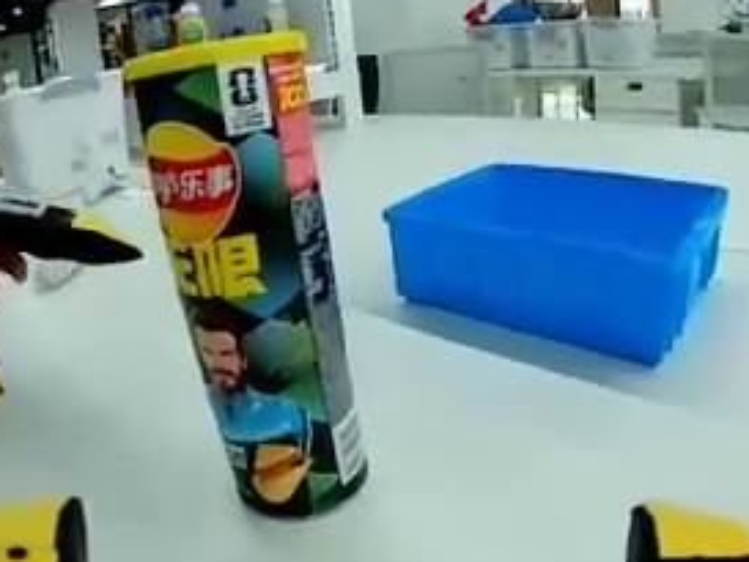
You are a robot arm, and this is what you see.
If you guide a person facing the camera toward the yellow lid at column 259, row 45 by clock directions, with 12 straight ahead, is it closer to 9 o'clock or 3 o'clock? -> 3 o'clock
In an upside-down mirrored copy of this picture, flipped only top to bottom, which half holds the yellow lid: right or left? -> Left
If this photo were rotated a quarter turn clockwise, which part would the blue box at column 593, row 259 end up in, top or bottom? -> Bottom
